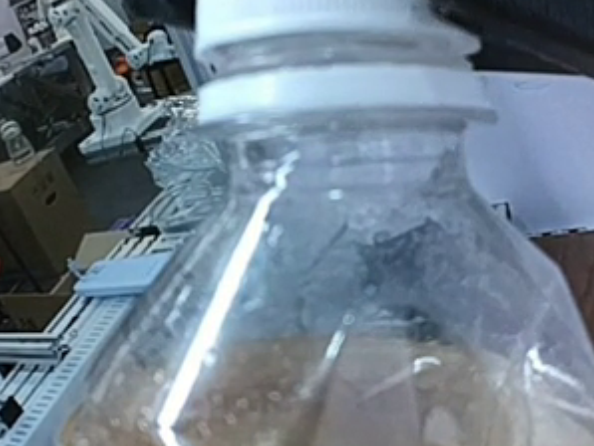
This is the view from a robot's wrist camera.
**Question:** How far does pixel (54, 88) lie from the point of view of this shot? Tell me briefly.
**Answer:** Approximately 339 cm.

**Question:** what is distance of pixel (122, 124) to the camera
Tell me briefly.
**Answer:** Estimated at 136 cm.

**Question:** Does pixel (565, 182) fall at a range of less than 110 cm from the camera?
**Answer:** Yes.

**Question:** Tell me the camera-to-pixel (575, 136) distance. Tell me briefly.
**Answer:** I'd estimate 64 cm.

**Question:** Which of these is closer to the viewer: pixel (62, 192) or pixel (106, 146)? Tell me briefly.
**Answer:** Going with pixel (106, 146).

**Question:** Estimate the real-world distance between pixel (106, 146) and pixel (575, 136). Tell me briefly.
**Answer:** Straight line: 98 cm.

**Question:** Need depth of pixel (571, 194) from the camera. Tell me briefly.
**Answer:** That's 68 cm.

